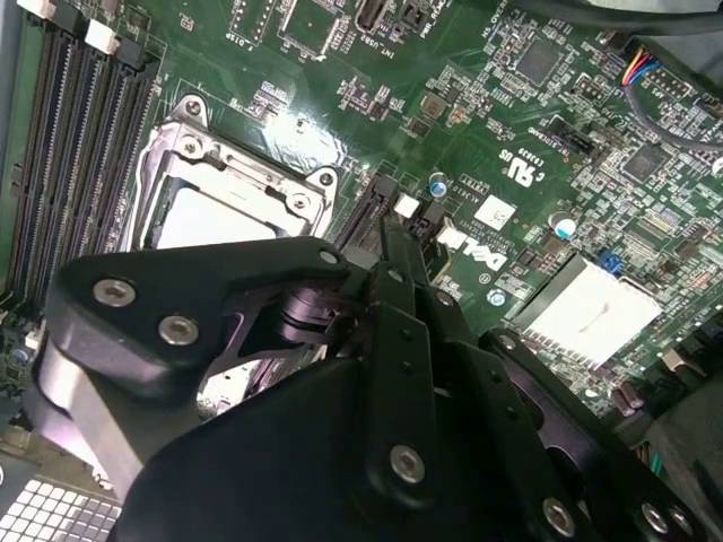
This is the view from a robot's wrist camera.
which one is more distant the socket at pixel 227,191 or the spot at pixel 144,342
The socket at pixel 227,191 is deeper.

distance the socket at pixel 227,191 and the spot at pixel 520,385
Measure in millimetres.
It's about 127 millimetres.

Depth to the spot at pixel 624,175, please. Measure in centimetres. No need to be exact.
Roughly 17 centimetres.

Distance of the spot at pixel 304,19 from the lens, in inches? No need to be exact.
The spot at pixel 304,19 sits about 6 inches away.

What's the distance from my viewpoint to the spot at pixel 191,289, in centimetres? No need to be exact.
Approximately 8 centimetres.

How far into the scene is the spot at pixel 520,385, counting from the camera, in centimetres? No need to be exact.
Approximately 11 centimetres.

